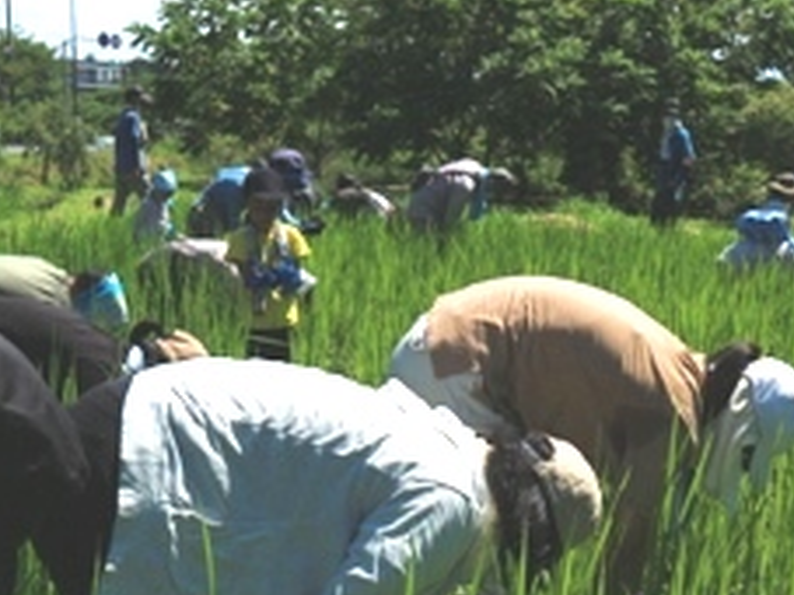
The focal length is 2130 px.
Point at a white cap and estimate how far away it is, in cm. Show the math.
Location: (757, 428)
Opposite edges: (718, 498), (792, 369)
Size in pixels = sqrt((792 - 718)**2 + (498 - 369)**2) = 149 px
True size ~ 27.3 cm
Distance from the camera = focal length * true size / size in pixels = 2130 * 27.3 / 149 = 390.3 cm
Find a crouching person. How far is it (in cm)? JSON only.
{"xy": [285, 554], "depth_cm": 324.9}
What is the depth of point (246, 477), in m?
3.238
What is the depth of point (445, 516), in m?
3.141
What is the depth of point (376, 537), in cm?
313.7
